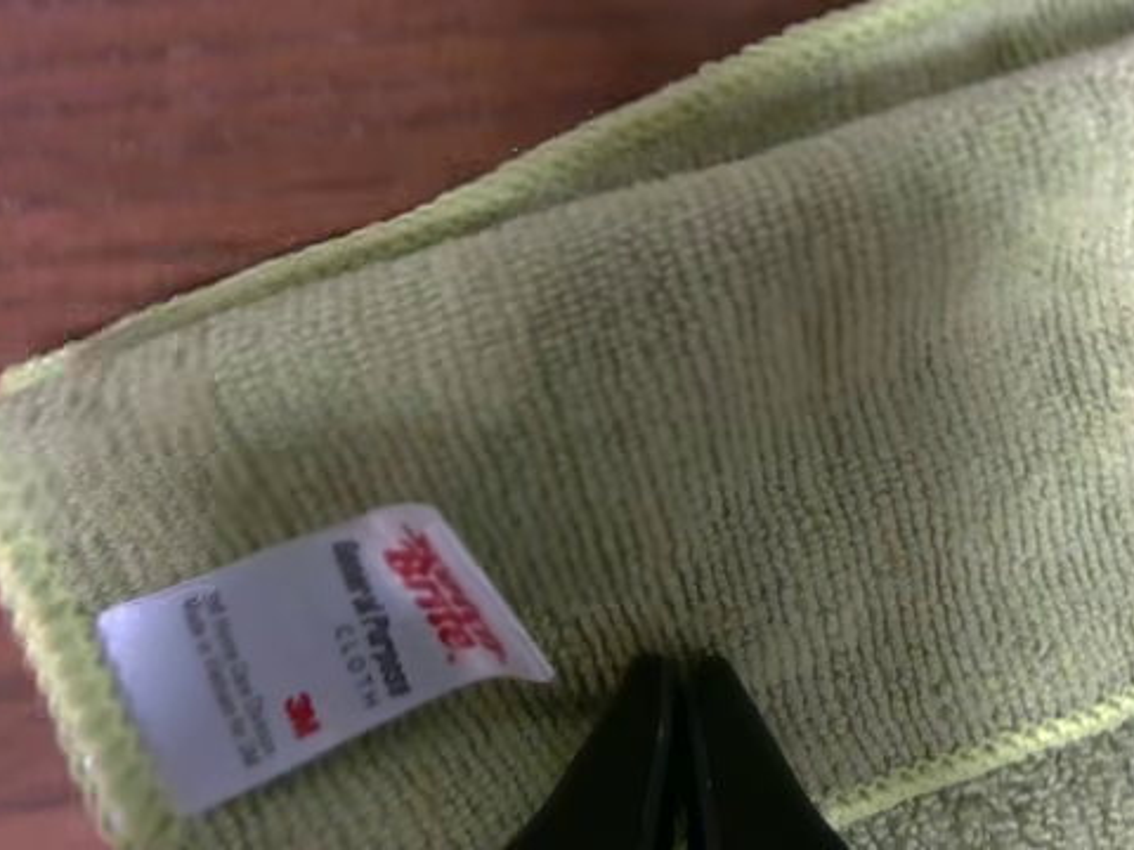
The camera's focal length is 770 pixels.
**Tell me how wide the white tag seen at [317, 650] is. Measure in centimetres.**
2.3 cm

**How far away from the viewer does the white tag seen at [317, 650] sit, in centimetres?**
8.5 cm

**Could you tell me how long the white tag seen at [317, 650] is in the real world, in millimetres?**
41 mm

